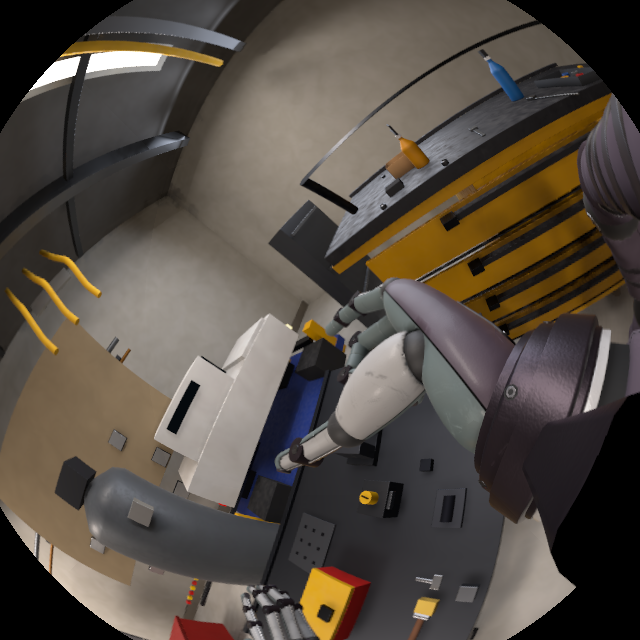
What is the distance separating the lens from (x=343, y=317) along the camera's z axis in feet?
0.652

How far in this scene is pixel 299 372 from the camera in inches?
104.33

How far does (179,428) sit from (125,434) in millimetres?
821

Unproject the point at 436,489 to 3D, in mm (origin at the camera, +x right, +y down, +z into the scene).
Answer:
(342, 498, 459)

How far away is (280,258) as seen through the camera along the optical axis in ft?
14.795

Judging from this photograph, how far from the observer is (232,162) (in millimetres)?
3083

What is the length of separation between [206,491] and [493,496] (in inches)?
86.62

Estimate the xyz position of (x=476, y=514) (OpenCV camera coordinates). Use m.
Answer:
(0.407, 0.506, 0.316)

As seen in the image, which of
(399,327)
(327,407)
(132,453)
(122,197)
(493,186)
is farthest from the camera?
(122,197)

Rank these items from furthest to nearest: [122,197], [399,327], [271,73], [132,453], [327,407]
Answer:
[122,197] > [271,73] > [132,453] > [327,407] > [399,327]

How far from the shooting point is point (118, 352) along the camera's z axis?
234.2 centimetres

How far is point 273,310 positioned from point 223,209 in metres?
2.400

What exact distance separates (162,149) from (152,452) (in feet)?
12.960

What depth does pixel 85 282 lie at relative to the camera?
1.255 meters

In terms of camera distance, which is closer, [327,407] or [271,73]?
[327,407]

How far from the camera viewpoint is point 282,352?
2.506 metres

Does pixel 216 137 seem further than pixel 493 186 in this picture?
Yes

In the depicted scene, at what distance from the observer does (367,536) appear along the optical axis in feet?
1.575

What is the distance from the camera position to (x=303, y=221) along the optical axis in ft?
6.905

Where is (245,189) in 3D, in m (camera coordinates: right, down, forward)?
(-1.371, -2.401, 3.470)

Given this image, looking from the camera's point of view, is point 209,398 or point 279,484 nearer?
point 279,484

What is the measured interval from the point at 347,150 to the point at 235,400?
3.584 m

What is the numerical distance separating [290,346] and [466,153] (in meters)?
2.449
